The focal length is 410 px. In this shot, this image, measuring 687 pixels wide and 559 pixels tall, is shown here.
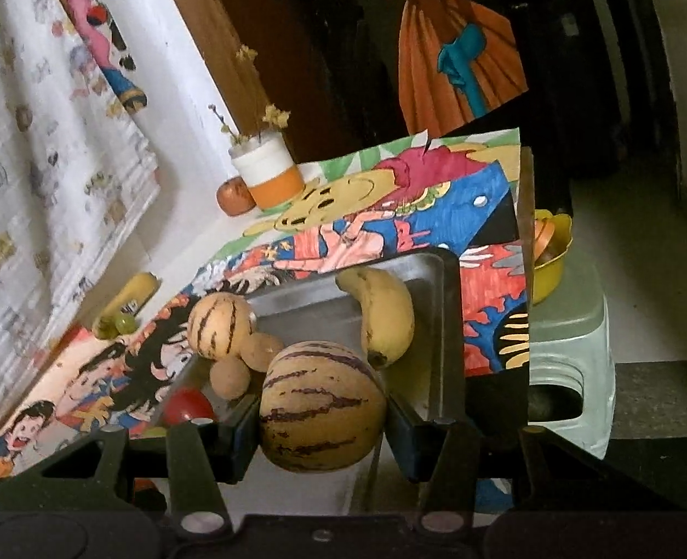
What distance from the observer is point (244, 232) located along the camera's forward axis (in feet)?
1.835

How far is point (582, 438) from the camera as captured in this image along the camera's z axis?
2.067 feet

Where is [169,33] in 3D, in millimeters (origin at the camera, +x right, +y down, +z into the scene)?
(-294, -433, 572)

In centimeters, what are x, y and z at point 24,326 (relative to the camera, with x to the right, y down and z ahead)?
(-36.7, 4.8, 36.7)

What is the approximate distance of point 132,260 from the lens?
537mm

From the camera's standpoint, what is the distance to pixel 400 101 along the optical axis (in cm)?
85.1

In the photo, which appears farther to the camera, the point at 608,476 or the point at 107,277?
the point at 107,277

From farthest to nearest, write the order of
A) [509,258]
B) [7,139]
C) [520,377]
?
1. [7,139]
2. [509,258]
3. [520,377]

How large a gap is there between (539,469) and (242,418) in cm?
8.1

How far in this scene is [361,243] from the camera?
35.5 centimetres

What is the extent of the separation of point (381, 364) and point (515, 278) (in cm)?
10.6

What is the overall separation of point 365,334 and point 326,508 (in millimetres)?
91

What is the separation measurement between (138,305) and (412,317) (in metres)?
0.389

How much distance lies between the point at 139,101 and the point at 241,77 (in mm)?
167

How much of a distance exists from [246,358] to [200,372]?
5.7 cm

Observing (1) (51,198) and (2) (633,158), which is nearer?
(1) (51,198)

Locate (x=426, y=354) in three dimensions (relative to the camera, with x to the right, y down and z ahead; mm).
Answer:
(46, 41, 221)

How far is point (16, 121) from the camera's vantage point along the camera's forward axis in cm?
36.2

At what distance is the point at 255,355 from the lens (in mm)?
259

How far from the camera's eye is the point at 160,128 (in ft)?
1.933

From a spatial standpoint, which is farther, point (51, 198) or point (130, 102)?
point (130, 102)

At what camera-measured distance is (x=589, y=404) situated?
1.984 ft

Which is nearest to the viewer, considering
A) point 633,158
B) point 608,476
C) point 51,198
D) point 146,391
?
point 608,476
